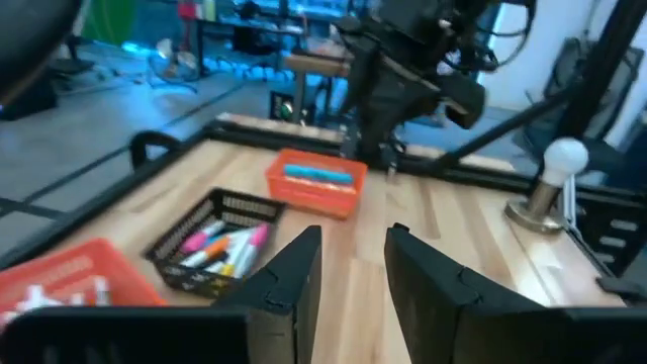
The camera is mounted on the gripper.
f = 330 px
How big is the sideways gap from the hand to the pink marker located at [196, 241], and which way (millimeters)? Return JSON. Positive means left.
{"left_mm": 167}

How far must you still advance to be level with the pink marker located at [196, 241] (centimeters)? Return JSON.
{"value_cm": 25}

